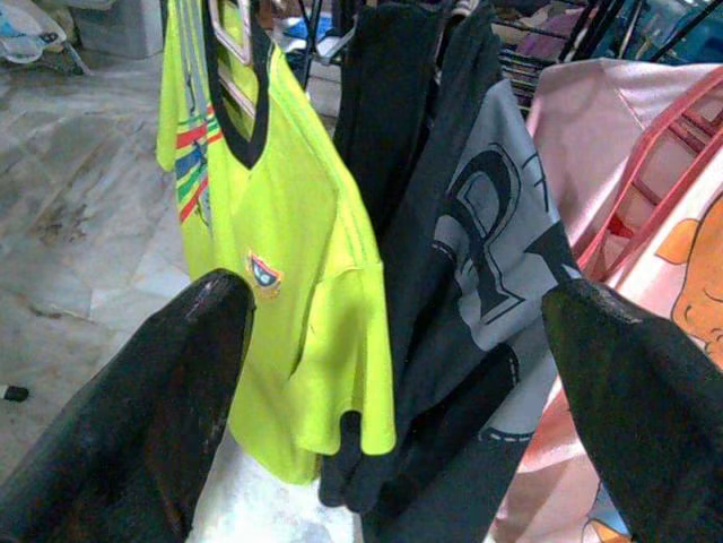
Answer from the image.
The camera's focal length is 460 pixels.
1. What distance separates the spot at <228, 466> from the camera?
Approximately 30.3 inches.
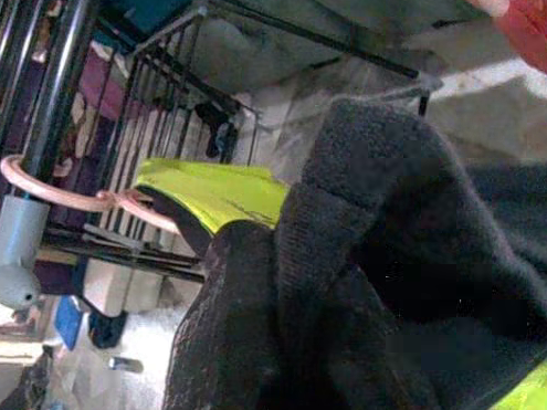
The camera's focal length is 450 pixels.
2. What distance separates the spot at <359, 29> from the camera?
Approximately 39.5 inches.
